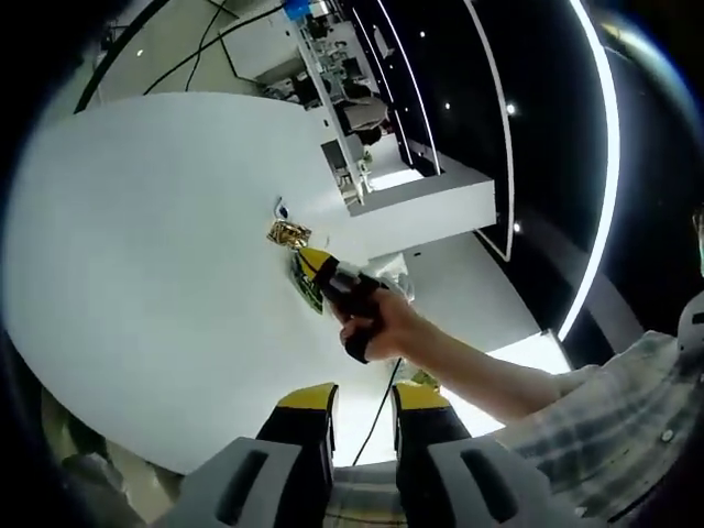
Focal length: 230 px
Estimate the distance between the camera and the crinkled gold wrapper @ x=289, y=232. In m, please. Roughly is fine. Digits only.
0.34
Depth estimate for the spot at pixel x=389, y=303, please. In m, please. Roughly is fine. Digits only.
0.31
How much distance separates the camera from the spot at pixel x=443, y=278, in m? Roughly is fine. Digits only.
3.34
